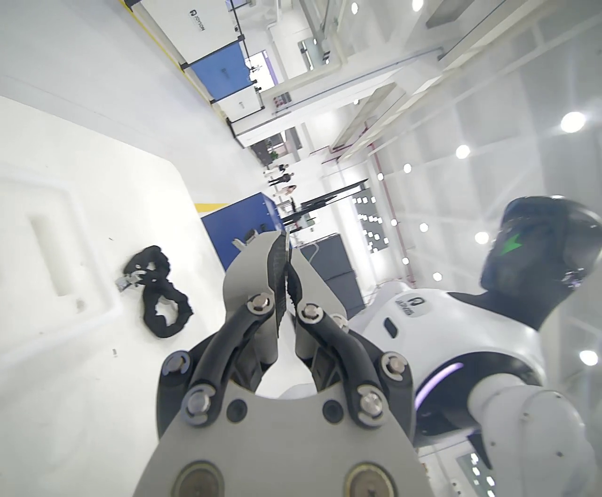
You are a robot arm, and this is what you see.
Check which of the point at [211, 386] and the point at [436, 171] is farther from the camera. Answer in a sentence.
The farther one is the point at [436, 171].
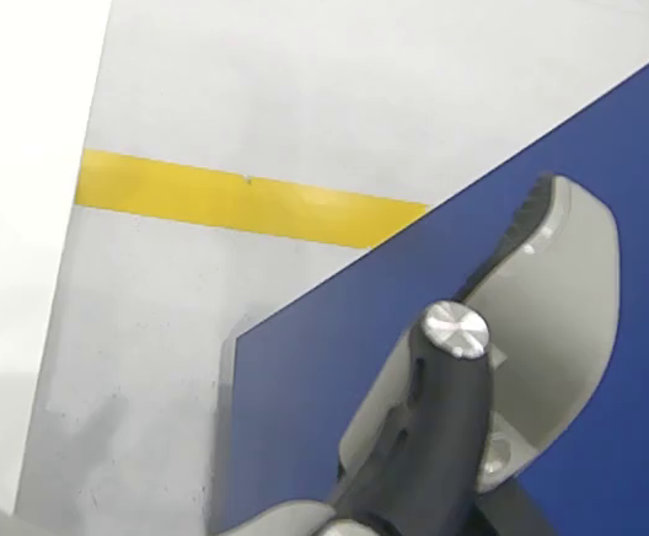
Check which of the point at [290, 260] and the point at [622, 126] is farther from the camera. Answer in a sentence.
The farther one is the point at [290, 260].
